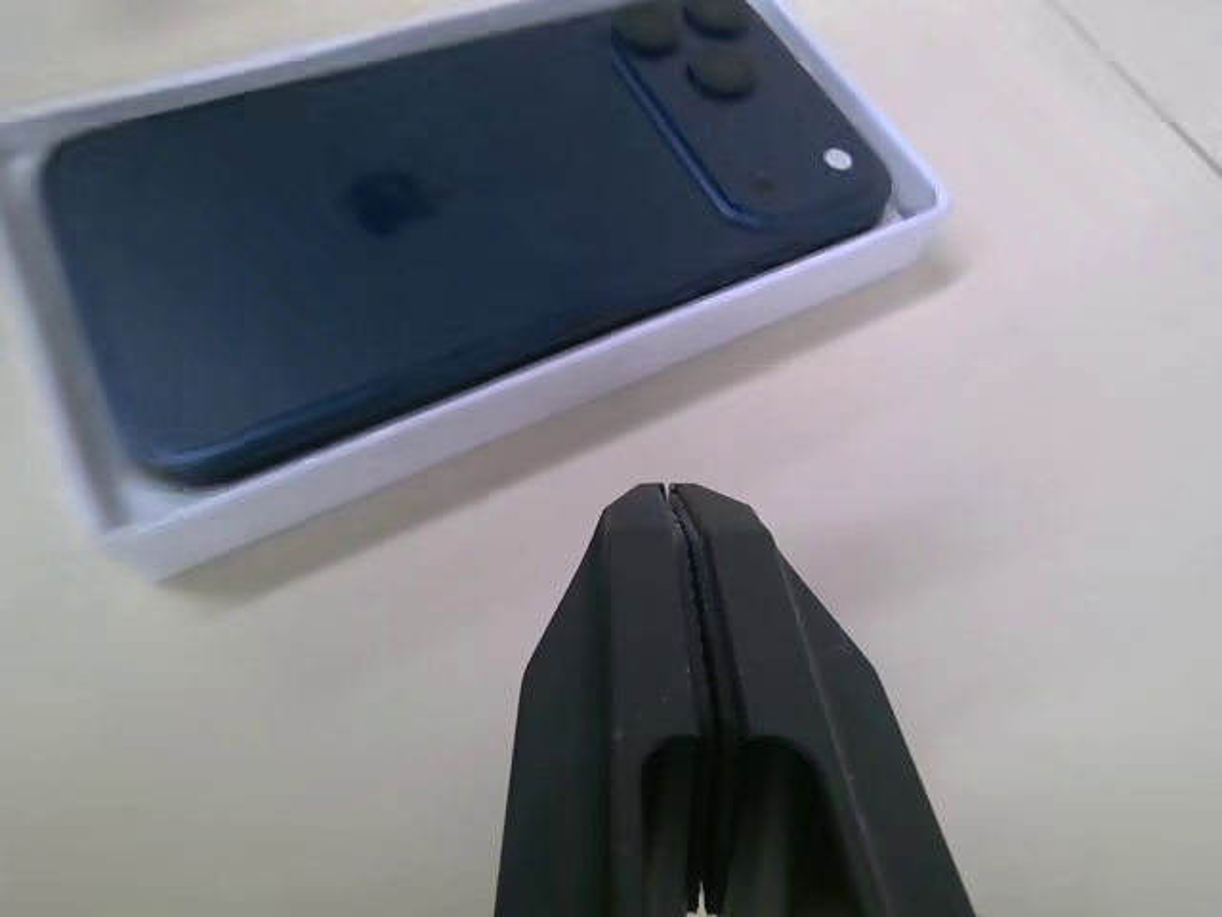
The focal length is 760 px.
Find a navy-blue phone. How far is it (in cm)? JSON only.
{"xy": [634, 115], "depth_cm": 17.2}
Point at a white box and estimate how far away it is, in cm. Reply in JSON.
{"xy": [163, 530], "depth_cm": 12.3}
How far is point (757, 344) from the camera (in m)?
0.17
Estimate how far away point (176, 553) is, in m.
0.13
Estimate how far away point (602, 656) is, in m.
0.06
